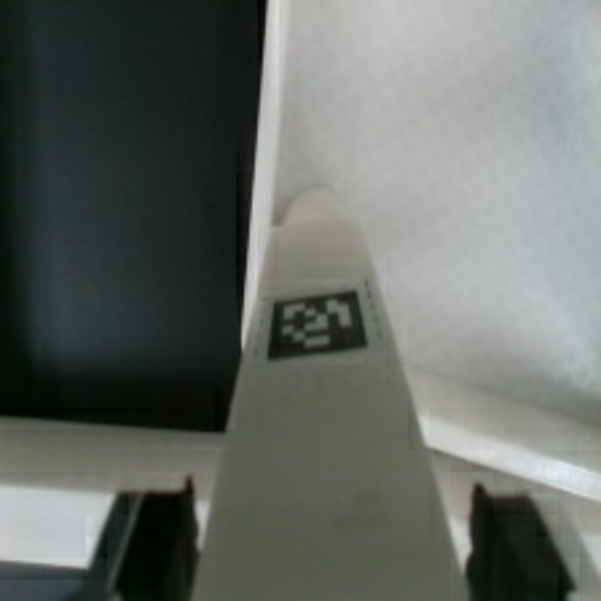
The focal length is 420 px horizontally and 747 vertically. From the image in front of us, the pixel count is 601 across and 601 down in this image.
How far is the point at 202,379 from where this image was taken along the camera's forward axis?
191mm

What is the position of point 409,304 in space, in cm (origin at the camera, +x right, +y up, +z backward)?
(4.4, -0.2, -18.0)

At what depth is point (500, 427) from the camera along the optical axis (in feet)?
0.590

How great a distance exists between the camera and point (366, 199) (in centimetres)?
17.2

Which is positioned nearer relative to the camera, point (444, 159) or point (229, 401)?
point (444, 159)

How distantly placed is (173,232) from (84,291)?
43 mm

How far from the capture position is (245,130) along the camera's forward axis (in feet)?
0.559

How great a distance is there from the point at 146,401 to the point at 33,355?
0.167 feet

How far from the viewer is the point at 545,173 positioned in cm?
16.9

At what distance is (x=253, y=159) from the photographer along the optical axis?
17.2 cm

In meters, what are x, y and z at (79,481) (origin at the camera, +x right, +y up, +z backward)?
(-0.091, -0.042, -0.172)

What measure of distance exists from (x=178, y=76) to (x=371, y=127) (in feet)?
0.252

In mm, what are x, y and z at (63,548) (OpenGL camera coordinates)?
(-98, -58, -173)

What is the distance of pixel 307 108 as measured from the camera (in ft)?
0.546

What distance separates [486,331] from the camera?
0.594 ft

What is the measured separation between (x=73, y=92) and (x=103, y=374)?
69 mm

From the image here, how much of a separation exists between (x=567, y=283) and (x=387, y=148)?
0.082 metres

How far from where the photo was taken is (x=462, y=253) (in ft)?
0.576

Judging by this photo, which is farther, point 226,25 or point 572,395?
point 572,395

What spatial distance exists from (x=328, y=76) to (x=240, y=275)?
59 mm
